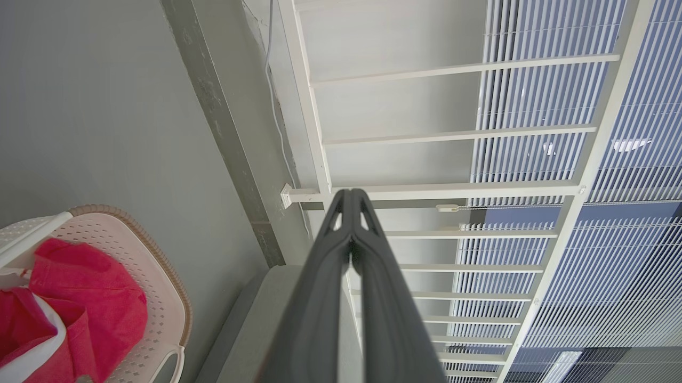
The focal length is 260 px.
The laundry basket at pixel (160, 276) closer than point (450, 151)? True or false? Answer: true
